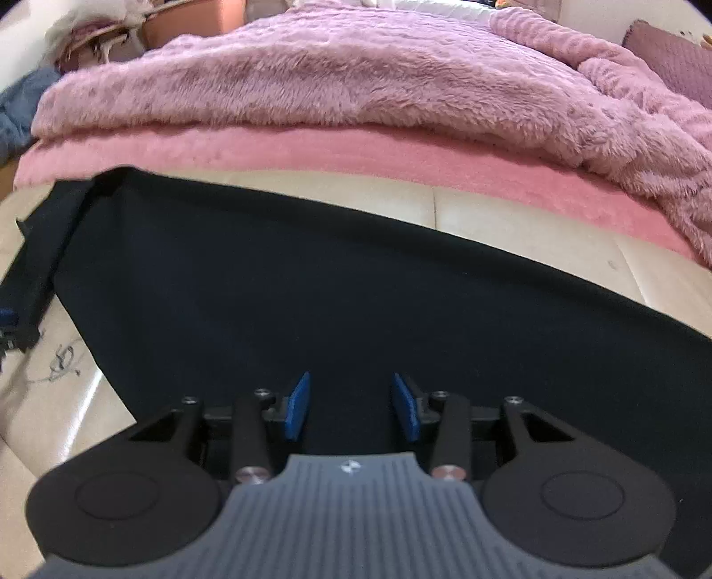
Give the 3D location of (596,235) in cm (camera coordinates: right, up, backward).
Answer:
(23.4, 6.2, -25.4)

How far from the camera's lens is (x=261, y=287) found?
0.177m

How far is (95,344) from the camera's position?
6.32 inches

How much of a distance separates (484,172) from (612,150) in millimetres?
176

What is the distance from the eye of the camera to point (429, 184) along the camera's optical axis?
0.290 m

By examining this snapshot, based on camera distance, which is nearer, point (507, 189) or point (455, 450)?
point (455, 450)

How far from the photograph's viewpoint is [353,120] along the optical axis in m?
0.320

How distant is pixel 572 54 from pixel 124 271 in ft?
4.578

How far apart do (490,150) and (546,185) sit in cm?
7.2

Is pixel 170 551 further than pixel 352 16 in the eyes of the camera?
No

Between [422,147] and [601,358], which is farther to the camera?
[422,147]

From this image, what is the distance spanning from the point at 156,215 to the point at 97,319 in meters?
0.093

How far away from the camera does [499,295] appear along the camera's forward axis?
0.169 m

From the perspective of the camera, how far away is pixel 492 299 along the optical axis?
0.167 m

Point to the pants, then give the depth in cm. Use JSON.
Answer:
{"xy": [311, 289], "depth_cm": 17.6}

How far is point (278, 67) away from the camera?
0.992 feet

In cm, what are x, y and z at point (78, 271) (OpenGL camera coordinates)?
(-20.5, 2.1, -18.6)

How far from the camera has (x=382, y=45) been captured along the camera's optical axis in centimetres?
29.0
